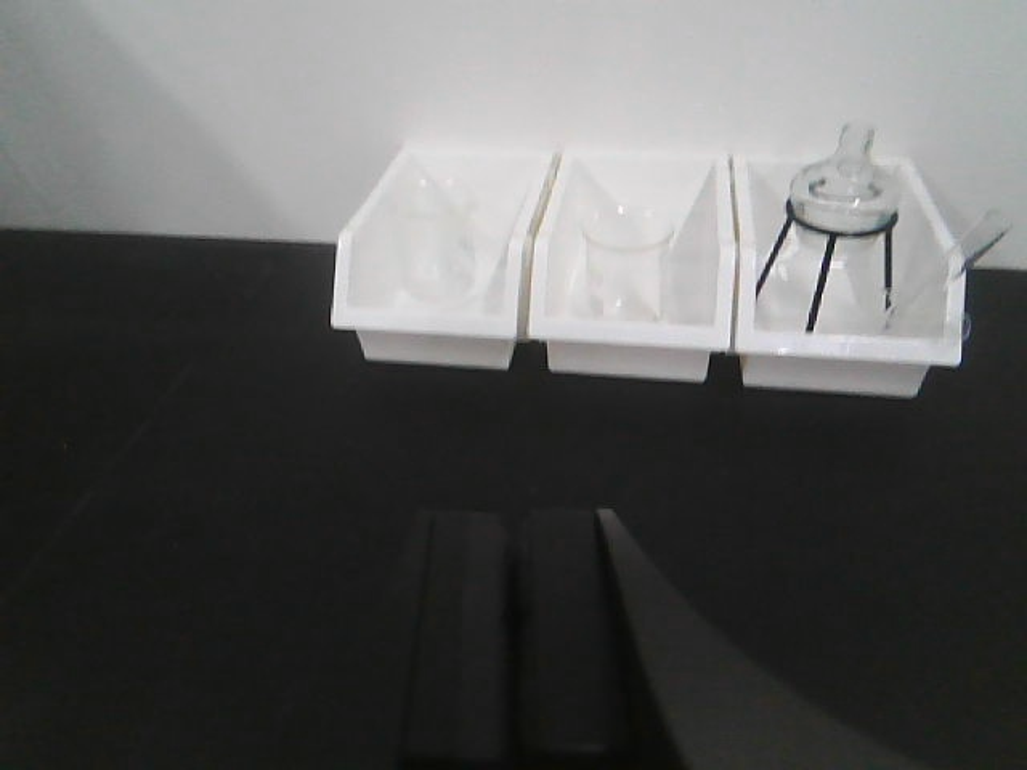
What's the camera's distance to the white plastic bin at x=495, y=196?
0.783 m

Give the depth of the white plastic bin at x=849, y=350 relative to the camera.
0.577 m

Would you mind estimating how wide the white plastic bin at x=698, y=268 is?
0.150 m

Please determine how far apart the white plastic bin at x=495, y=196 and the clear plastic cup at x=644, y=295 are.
0.187 m

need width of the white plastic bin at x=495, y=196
0.156 m

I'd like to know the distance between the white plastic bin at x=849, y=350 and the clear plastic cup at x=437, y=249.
0.390 m

